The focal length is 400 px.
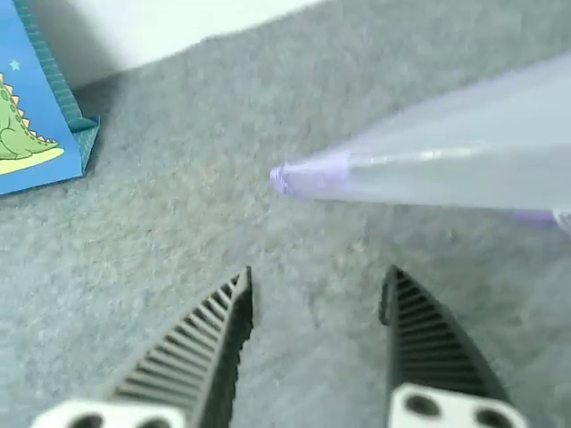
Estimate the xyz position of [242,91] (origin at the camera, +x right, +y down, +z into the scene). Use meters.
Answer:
(-0.041, -0.121, 0.398)

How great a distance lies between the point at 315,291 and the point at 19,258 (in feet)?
0.917

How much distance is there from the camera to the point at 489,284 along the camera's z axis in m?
0.247

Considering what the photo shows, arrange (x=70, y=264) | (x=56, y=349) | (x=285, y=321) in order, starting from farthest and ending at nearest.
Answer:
(x=70, y=264)
(x=56, y=349)
(x=285, y=321)

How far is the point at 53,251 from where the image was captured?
36.2 centimetres

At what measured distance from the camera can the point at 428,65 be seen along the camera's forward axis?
0.347 m

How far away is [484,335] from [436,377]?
17.7cm

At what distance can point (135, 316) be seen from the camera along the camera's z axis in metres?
0.305

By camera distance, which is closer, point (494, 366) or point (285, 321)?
point (494, 366)

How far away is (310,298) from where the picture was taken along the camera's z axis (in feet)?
0.899

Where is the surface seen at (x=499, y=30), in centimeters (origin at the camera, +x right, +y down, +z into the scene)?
(18.3, -15.6, 34.3)

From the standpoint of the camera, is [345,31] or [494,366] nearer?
[494,366]

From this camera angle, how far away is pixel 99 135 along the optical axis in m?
0.427

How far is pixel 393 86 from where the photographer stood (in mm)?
347

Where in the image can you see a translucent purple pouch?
(447, 165)

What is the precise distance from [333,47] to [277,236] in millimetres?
206

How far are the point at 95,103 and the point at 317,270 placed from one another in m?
0.336

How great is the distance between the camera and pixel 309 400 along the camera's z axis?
24.2 cm
